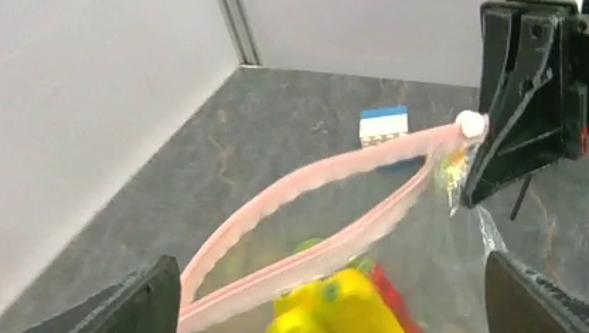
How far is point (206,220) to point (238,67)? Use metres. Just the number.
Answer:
0.384
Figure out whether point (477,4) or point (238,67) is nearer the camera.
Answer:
point (477,4)
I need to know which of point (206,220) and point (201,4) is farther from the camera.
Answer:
point (201,4)
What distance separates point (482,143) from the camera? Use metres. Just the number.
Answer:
0.371
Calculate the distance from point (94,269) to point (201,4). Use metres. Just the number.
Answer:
0.470
